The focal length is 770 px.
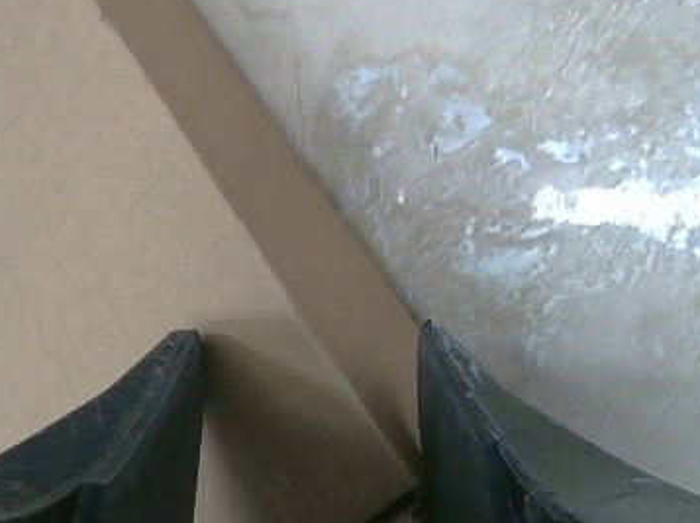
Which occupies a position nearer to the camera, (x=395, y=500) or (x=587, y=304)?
(x=395, y=500)

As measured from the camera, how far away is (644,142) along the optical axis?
0.617ft

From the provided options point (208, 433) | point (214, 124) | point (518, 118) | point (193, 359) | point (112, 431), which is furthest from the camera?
point (518, 118)

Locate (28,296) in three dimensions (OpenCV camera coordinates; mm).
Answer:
(-74, 8, 175)

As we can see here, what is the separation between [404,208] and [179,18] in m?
0.08

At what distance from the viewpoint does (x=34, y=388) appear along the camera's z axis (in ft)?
0.57

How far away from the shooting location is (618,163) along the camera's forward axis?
0.19 metres

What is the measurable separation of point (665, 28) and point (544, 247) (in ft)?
0.20

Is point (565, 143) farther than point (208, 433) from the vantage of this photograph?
Yes

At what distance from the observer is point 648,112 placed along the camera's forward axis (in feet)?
0.62

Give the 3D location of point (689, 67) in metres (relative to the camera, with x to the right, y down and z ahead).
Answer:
(0.080, -0.046, 0.185)

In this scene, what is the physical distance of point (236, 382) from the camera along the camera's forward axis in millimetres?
152

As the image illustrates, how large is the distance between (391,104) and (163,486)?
0.14m

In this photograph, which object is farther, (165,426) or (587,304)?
(587,304)

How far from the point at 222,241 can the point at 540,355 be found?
88 millimetres

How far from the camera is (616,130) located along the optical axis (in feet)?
0.62

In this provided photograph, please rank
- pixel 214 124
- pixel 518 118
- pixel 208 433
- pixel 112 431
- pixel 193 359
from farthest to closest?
pixel 518 118
pixel 214 124
pixel 208 433
pixel 193 359
pixel 112 431

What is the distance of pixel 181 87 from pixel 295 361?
0.237 feet

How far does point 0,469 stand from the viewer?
8.1 centimetres

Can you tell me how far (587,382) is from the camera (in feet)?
0.63

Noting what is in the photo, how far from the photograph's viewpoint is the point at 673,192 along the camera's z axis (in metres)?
0.18

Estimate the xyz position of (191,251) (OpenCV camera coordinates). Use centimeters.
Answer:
(-3.3, -0.2, 15.7)

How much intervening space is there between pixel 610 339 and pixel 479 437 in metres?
0.11
